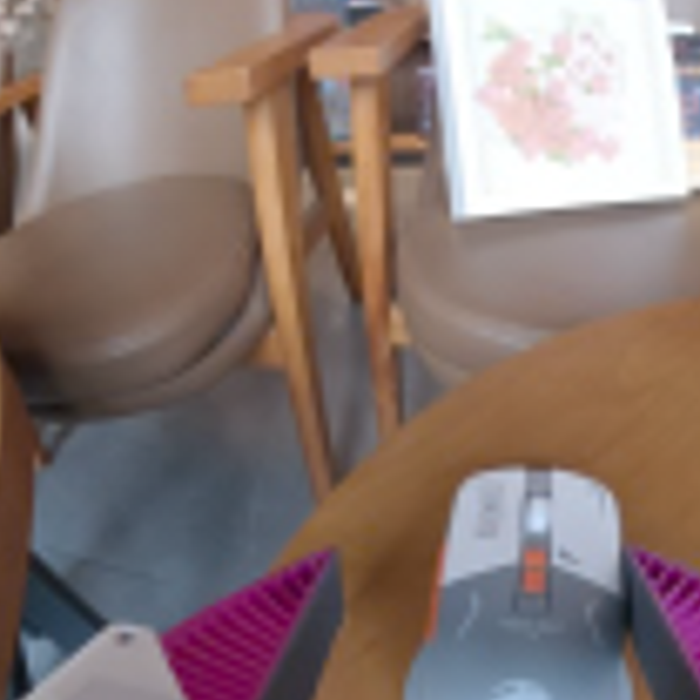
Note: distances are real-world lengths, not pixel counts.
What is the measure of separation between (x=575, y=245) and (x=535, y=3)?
279 mm

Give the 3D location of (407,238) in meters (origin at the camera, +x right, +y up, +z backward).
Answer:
(0.056, 0.113, -0.591)

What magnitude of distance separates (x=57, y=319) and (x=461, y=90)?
480mm

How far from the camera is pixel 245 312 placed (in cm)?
65.3

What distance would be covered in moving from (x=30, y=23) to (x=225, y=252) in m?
1.781

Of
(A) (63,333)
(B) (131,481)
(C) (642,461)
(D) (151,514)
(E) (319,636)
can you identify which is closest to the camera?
(E) (319,636)

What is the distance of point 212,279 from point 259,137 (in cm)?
15.0

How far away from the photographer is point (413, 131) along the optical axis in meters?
1.765

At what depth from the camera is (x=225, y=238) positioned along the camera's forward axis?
0.653m

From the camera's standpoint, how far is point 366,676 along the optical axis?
182 millimetres

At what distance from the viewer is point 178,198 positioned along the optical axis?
766 millimetres

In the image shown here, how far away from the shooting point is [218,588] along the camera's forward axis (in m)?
0.790

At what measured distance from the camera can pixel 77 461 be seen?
102.8 cm

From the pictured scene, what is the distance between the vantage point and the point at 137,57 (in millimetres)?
791

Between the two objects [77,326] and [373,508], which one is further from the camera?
[77,326]

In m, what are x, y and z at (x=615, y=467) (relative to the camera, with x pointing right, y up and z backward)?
(0.111, -0.051, -0.229)

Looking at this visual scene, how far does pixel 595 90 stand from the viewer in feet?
1.855

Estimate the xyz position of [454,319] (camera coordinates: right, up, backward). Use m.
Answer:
(0.086, 0.025, -0.487)

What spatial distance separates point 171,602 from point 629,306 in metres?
0.726

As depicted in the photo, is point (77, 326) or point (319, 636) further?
point (77, 326)

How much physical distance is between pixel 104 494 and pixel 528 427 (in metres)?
0.902

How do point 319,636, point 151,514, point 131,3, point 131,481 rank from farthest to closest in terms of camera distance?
point 131,481, point 151,514, point 131,3, point 319,636

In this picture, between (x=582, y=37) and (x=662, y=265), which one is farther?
(x=582, y=37)
